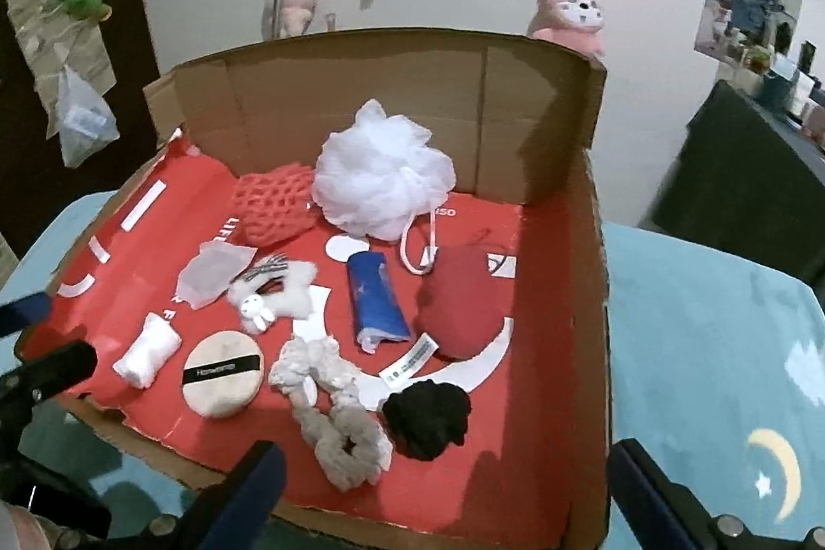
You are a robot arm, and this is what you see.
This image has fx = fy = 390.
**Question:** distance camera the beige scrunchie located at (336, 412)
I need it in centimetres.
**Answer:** 18.1 centimetres

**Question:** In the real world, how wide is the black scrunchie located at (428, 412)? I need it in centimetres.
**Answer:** 4.1 centimetres

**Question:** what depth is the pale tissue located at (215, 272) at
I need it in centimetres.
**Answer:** 24.2 centimetres

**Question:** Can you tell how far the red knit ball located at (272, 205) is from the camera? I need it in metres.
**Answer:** 0.236 metres

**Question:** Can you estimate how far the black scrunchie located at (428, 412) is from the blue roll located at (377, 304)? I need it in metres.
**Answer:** 0.081 metres

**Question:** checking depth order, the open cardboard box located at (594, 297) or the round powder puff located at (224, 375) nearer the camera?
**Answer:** the open cardboard box

